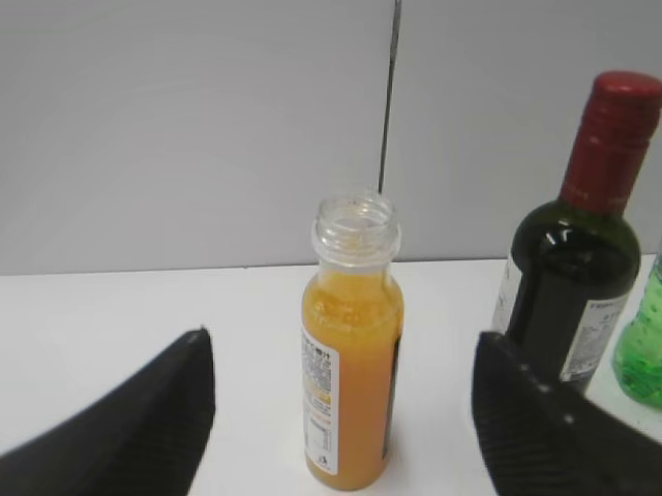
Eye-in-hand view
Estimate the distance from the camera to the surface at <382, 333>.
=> roughly 23 cm
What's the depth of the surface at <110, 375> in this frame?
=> roughly 38 cm
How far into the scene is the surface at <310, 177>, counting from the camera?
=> roughly 44 cm
